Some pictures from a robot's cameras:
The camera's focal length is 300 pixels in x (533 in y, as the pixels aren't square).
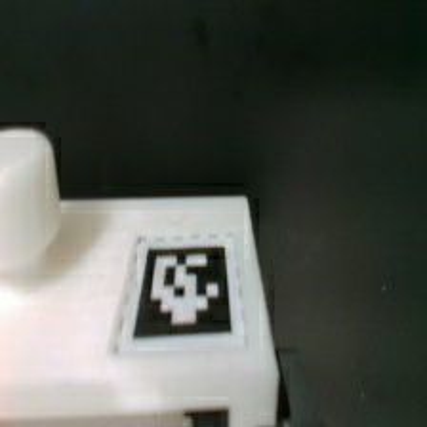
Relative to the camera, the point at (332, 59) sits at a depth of 9.3 cm.
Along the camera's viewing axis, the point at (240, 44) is 9.2 cm out.
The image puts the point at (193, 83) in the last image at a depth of 9.4 cm.
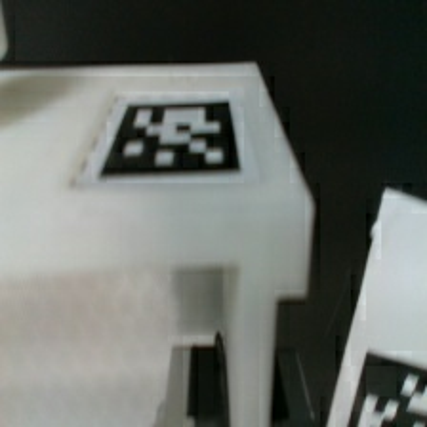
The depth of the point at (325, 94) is 12.7 cm.
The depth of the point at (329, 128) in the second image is 13.1 cm.
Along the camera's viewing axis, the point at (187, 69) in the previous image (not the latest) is 9.4 cm out.
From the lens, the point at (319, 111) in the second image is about 12.9 cm away.
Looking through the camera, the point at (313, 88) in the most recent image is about 12.7 cm away.
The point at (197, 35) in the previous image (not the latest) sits 9.1 cm from the camera.
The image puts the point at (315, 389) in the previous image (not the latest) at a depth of 12.0 cm.
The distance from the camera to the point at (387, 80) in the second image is 12.6 cm.
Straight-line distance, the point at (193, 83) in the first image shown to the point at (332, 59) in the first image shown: 4.3 cm.
